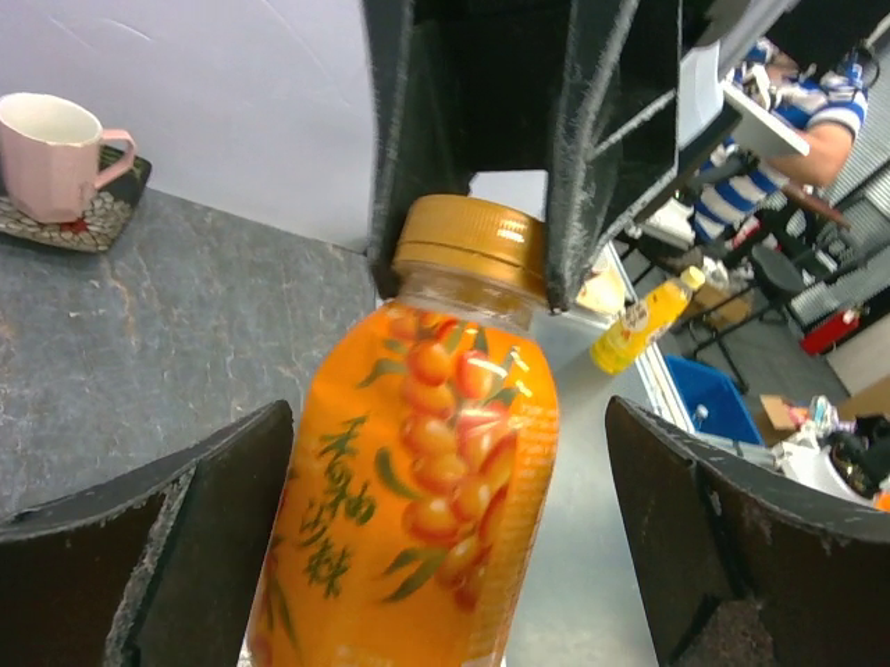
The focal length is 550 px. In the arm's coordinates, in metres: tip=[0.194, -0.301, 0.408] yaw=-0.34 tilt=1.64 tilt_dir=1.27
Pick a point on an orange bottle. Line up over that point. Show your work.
Orange bottle: at (424, 450)
Spot straight below the gripper: (447, 403)
Error right in the image ~ -0.014 m
Error up in the image ~ -0.030 m
Image right, in the arm's axes = (cos(yaw), sin(yaw)) = (cos(-0.34), sin(-0.34)) = (0.943, -0.333)
Image up, in the arm's axes = (-sin(yaw), cos(yaw)) = (0.333, 0.943)
Move = error right * image right + error up * image up = -0.014 * (0.943, -0.333) + (-0.030) * (0.333, 0.943) = (-0.023, -0.024) m
New position = tip + move = (0.194, -0.301) + (-0.023, -0.024) = (0.171, -0.325) m
Length of the move = sqrt((-0.023)**2 + (-0.024)**2) = 0.033 m
Lined up before the move (within 0.02 m)? 0.033 >= 0.02, so no
